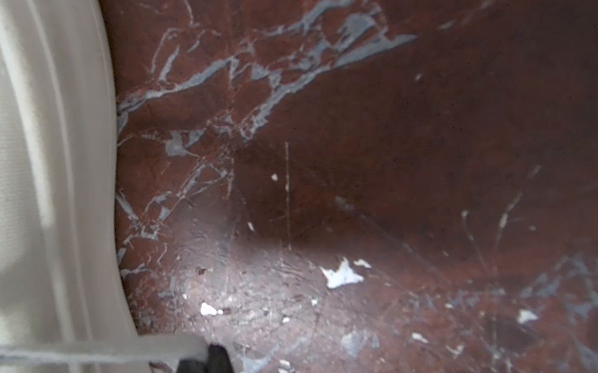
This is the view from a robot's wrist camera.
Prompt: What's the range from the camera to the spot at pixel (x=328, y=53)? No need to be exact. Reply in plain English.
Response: Roughly 115 millimeters.

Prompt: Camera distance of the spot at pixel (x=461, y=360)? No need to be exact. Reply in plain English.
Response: I'd say 138 millimeters.

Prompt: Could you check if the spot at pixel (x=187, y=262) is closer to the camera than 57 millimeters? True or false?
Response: false

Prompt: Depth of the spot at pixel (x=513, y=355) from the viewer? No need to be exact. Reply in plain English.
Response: It's about 137 millimeters away.

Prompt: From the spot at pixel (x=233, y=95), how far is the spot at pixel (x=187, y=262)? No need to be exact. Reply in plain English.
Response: roughly 61 millimeters

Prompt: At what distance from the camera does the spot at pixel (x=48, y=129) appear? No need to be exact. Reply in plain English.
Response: Roughly 85 millimeters from the viewpoint.

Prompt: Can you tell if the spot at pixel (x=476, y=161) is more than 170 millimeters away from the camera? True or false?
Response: false

